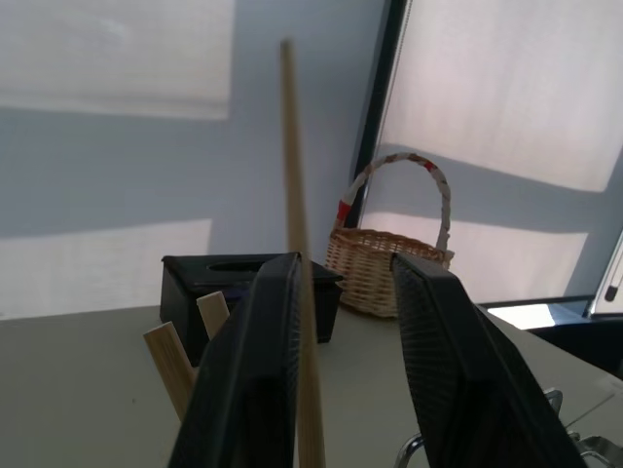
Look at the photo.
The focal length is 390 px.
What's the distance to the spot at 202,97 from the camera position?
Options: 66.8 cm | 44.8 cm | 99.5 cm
66.8 cm
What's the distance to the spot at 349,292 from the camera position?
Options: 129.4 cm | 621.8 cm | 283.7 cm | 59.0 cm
59.0 cm
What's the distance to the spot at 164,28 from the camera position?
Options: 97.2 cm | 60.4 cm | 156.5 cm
60.4 cm
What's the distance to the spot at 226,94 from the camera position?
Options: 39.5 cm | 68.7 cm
68.7 cm
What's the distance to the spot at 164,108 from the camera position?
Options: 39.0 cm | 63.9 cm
63.9 cm
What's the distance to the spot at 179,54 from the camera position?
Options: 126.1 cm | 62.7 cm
62.7 cm
